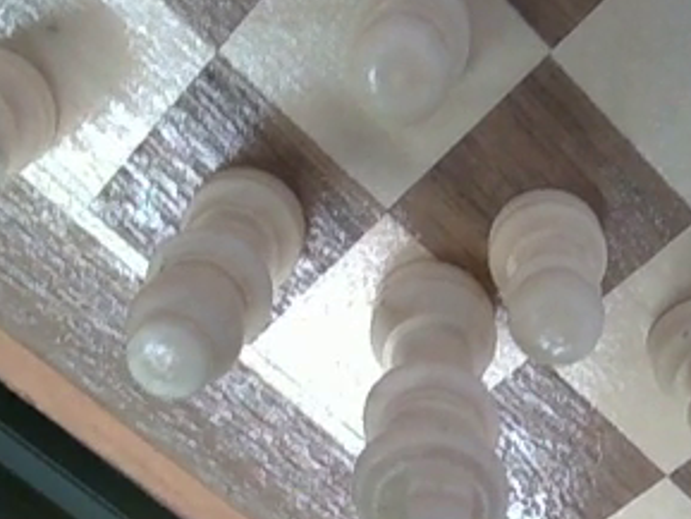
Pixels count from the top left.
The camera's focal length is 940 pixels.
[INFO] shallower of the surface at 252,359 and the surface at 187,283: surface at 187,283
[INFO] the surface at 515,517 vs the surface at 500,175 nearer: surface at 500,175
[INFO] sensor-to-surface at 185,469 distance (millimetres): 152
